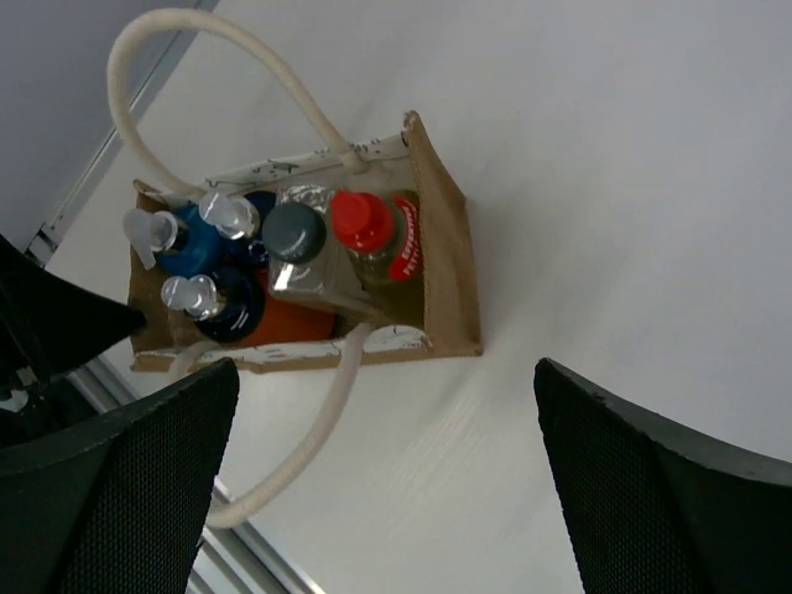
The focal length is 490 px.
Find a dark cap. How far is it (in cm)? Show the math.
Pixel: (292, 229)
Endpoints: (264, 223), (324, 243)
Size in pixels = sqrt((324 - 264)^2 + (243 - 223)^2) = 63 px
Physical size: about 3.6 cm
Distance from the camera = focal length * physical size / size in pixels = 490 * 3.6 / 63 = 28.0 cm
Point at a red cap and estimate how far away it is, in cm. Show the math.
Pixel: (364, 223)
Endpoints: (332, 221), (394, 221)
Size in pixels = 394 - 332 = 62 px
Physical size: about 3.2 cm
Distance from the camera = focal length * physical size / size in pixels = 490 * 3.2 / 62 = 25.3 cm
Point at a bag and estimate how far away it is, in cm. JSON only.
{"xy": [400, 161], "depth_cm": 31.3}
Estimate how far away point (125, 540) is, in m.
0.087
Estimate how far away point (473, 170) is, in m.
0.435
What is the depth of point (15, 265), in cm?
25.6
